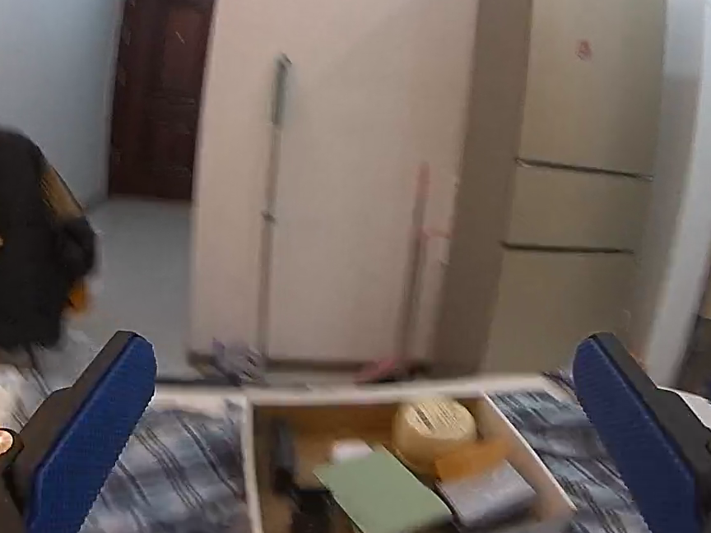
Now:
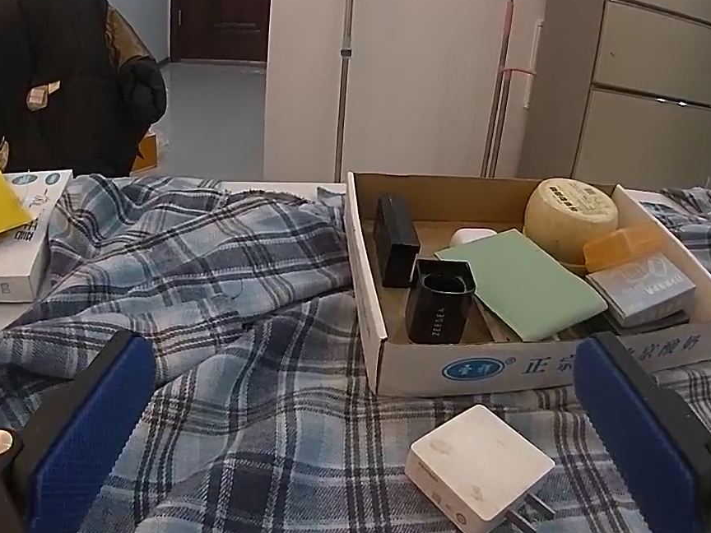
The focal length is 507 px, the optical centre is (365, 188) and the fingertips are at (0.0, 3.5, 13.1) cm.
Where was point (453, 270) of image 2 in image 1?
[320, 493]
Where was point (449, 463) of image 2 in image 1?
out of view
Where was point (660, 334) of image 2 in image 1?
[497, 532]
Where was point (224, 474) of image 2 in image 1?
out of view
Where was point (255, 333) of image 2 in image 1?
out of view
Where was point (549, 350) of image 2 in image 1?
out of view
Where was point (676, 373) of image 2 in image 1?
out of view
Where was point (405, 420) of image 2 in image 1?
out of view
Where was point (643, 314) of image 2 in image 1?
[484, 517]
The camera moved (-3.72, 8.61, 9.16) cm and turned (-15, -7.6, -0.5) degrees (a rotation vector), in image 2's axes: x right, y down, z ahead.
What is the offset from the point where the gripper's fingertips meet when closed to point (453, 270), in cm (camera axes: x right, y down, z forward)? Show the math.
In image 1: (320, 493)
Lens distortion: too large to triangulate
Depth by eye ≈ 27.9 cm
Right of the camera ≈ 5.0 cm
Down from the camera ≈ 4.6 cm
Offset = (right, down, depth) - fingertips = (5.0, 4.6, 27.9) - (0.0, 3.5, 13.1) = (5.0, 1.1, 14.8) cm
Between the fingers? no
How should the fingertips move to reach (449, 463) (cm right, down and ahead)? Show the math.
In image 1: out of view, so can't triangulate
Depth by eye ≈ 18.2 cm
Right of the camera ≈ 3.4 cm
Down from the camera ≈ 11.1 cm
Offset = (right, down, depth) - fingertips = (3.4, 11.1, 18.2) - (0.0, 3.5, 13.1) = (3.4, 7.6, 5.1) cm
Between the fingers? no
